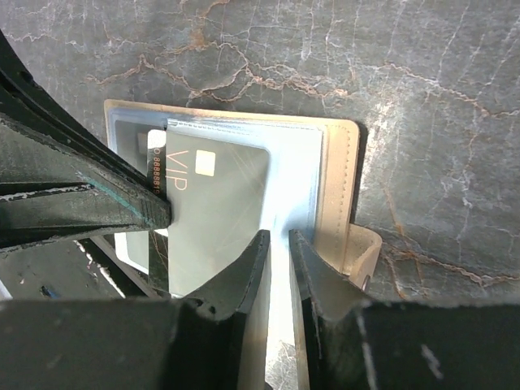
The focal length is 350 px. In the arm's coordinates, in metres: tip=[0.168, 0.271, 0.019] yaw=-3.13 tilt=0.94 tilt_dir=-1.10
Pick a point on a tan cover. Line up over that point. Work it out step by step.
Tan cover: pixel (346, 243)
Going straight down, the gripper lands at: (294, 232)
Gap right in the picture: about 0.026 m
Gap up in the picture: about -0.002 m
Picture right, in the arm's axes = (cos(yaw), sin(yaw)) = (cos(-3.13), sin(-3.13)) = (-1.000, -0.012)
Picture up, in the arm's axes = (-sin(yaw), cos(yaw)) = (0.012, -1.000)
Move = gap right * picture right + gap up * picture up = 0.026 * (-1.000, -0.012) + (-0.002) * (0.012, -1.000) = (-0.026, 0.002) m
Goal = tip + move = (0.168, 0.271) + (-0.026, 0.002) = (0.142, 0.273) m
Length of the move = sqrt((-0.026)^2 + 0.002^2) = 0.026 m
Lined up before moving (within 0.02 m)? 0.026 >= 0.02, so no
